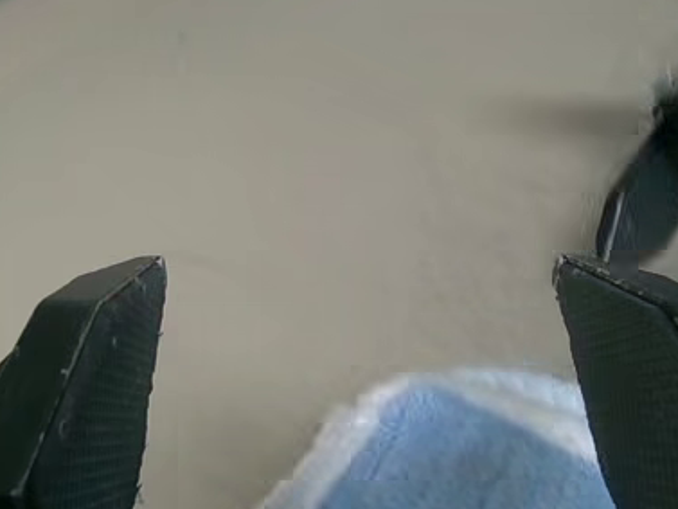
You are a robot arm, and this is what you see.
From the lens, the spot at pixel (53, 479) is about 2.5 inches away.
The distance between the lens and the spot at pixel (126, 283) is 3.5 inches.
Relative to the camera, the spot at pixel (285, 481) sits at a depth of 8.1 inches.
